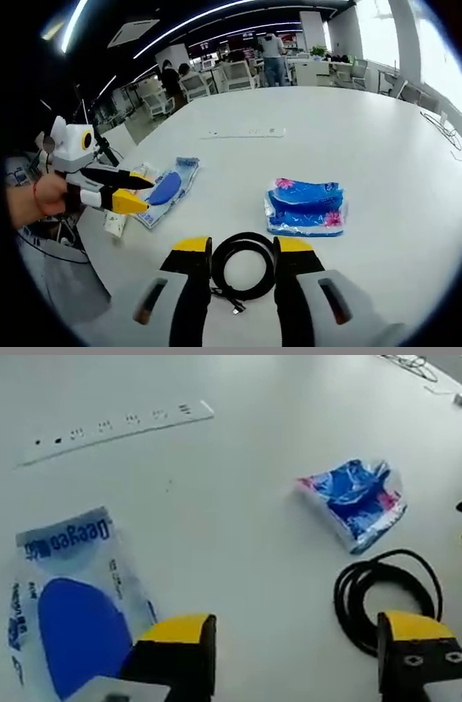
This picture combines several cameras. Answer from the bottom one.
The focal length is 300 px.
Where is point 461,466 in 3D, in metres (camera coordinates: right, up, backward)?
(0.471, 0.117, -0.461)

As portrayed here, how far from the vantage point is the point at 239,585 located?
0.834ft

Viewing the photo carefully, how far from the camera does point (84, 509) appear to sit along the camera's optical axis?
0.279 metres

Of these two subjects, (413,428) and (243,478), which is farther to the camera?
(413,428)

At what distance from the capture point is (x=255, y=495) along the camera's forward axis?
32.7 cm

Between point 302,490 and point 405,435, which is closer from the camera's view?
point 302,490

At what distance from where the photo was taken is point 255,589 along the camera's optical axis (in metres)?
0.254

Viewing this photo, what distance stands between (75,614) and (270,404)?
0.432 m

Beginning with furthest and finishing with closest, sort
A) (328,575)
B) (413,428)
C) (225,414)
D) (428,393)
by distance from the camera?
(428,393) > (413,428) > (225,414) > (328,575)

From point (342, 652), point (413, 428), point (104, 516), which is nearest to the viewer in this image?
point (342, 652)

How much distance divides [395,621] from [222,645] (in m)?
0.152

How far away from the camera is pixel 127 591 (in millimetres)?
222

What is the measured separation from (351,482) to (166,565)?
0.818ft

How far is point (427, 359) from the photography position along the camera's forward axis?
1582 millimetres

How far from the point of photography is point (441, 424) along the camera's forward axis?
59.2 cm

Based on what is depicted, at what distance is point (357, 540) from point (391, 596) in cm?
7.0

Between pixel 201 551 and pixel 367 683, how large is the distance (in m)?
0.186

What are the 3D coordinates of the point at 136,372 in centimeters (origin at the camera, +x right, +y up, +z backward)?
(-19.6, 28.2, -48.5)

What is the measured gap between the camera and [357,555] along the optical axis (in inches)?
11.39

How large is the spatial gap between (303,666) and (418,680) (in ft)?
0.528

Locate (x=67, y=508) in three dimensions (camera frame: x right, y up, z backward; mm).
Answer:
(-175, 14, -277)

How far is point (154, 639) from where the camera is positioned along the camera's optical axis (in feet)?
0.300

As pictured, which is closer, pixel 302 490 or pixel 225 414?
pixel 302 490
